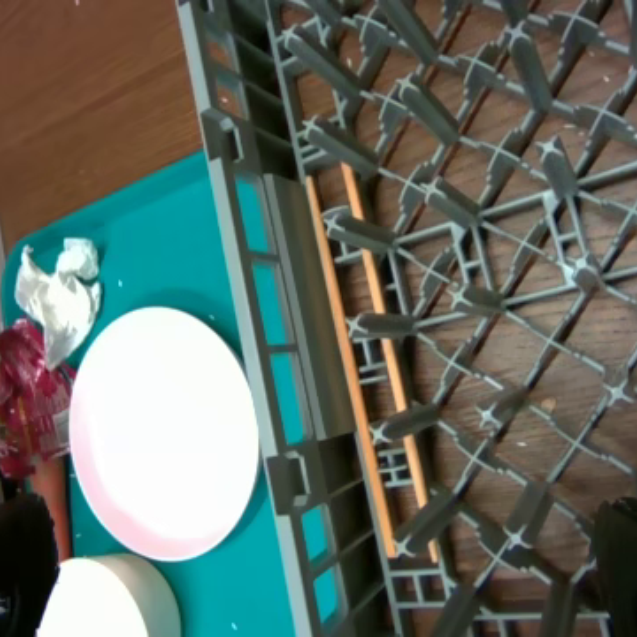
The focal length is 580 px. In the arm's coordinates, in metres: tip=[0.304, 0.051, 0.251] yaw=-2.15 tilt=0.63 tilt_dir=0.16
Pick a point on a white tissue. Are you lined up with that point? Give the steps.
White tissue: pixel (57, 299)
Spot straight below the gripper: (526, 391)
Gap right in the image ≈ -0.362 m
Gap up in the image ≈ 0.057 m
Image right, in the arm's axes = (cos(yaw), sin(yaw)) = (cos(-2.15), sin(-2.15)) = (-0.547, -0.837)
Image up, in the arm's axes = (-sin(yaw), cos(yaw)) = (0.837, -0.547)
Move = gap right × image right + gap up × image up = -0.362 × (-0.547, -0.837) + 0.057 × (0.837, -0.547) = (0.246, 0.272) m
Goal = tip + move = (0.304, 0.051) + (0.246, 0.272) = (0.550, 0.323) m
Distance to move = √(0.246² + 0.272²) = 0.367 m
Lined up (within 0.02 m)? 0.367 ≥ 0.02, so no
